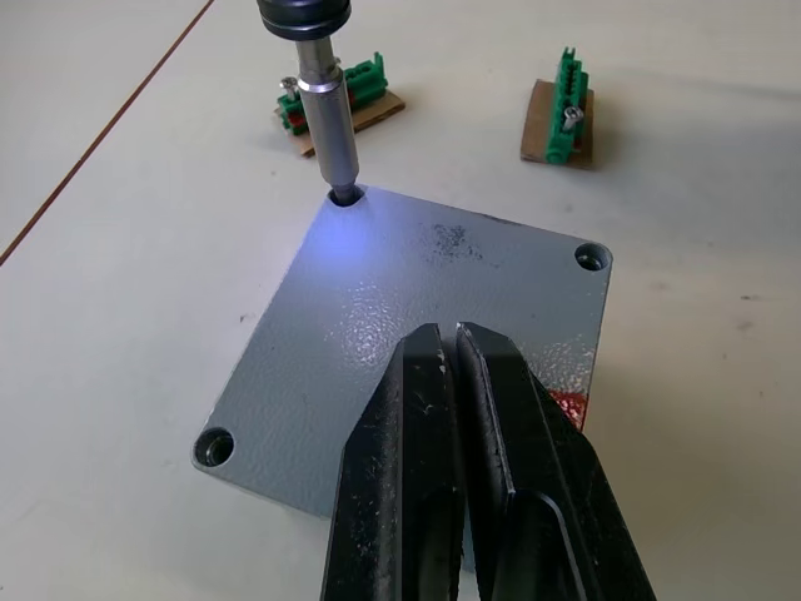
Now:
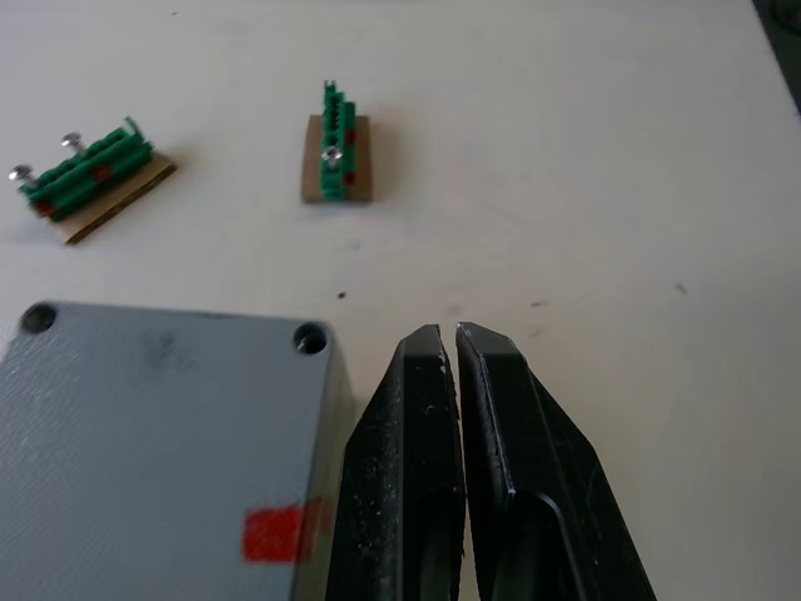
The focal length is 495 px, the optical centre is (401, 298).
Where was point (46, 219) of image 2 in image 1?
[289, 131]
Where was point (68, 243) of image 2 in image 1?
[303, 155]
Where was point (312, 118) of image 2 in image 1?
[539, 82]
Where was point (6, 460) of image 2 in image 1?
[320, 300]
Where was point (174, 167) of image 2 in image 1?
[403, 106]
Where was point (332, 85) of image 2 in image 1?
[571, 53]
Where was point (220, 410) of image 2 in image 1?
[507, 300]
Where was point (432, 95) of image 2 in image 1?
[657, 82]
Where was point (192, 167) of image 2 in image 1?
[418, 108]
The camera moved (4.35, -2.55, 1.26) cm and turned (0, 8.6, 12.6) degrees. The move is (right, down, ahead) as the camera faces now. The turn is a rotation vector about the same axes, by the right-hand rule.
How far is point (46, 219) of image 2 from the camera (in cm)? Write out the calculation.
Same point in image 1: (289, 131)
Lens distortion: small
Without the rotation = (289, 131) rotated by (0, -8.6, -12.6) degrees = (172, 161)
Shift in x = 172 - 46 = 126 px
Pixels from centre = 172 - 401 = -229 px
Depth = (focal length · move right - pixels from centre · move ahead) / shift = (495 · 4.35 - (-229) · 1.26) / 126 = (2153.25 - (-288.54)) / 126 = 2441.79 / 126 = 19.4 cm
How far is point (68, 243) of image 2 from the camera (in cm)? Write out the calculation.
Same point in image 1: (303, 155)
Lens distortion: small
Without the rotation = (303, 155) rotated by (0, -8.6, -12.6) degrees = (193, 183)
Shift in x = 193 - 68 = 125 px
Pixels from centre = 193 - 401 = -208 px
Depth = (focal length · move right - pixels from centre · move ahead) / shift = (495 · 4.35 - (-208) · 1.26) / 125 = (2153.25 - (-262.08)) / 125 = 2415.33 / 125 = 19.3 cm
